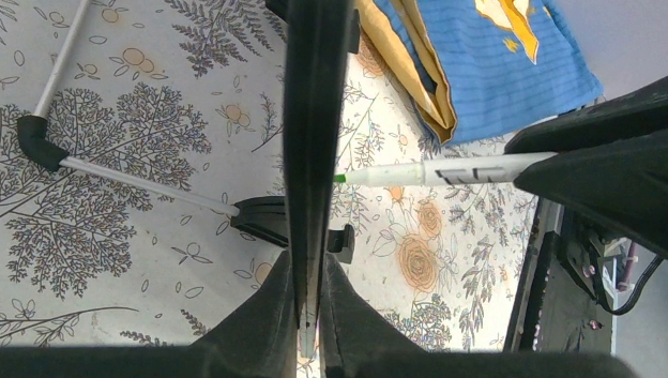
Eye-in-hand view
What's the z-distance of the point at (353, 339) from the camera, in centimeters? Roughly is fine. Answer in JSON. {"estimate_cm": 8}
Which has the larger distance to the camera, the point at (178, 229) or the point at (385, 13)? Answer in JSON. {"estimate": "point at (385, 13)"}
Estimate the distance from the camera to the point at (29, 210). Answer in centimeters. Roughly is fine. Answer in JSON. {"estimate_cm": 18}
